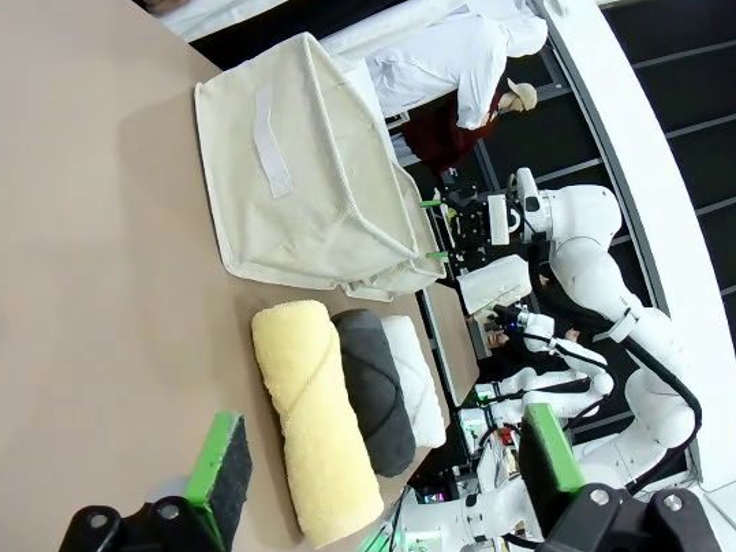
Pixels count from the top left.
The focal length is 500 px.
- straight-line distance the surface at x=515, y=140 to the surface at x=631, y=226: 127.7cm
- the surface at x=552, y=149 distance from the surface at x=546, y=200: 370.9cm
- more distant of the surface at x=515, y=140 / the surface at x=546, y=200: the surface at x=515, y=140
